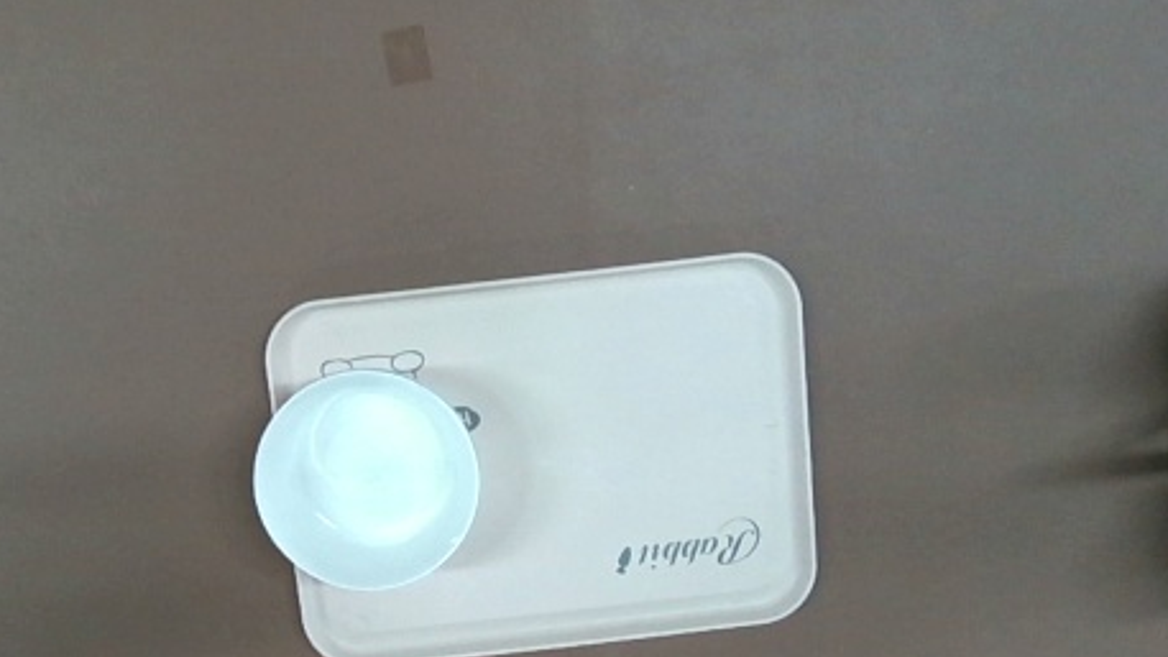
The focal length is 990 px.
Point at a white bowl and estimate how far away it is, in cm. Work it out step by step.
Location: (364, 469)
Endpoints: (254, 480), (479, 480)
Apparent size = 479 - 254 = 225 px
Real size ≈ 12.0 cm
Depth = focal length · real size / apparent size = 990 · 12.0 / 225 = 52.8 cm
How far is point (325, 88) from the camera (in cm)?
54.9
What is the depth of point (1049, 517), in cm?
58.7
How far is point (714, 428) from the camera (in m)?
0.576
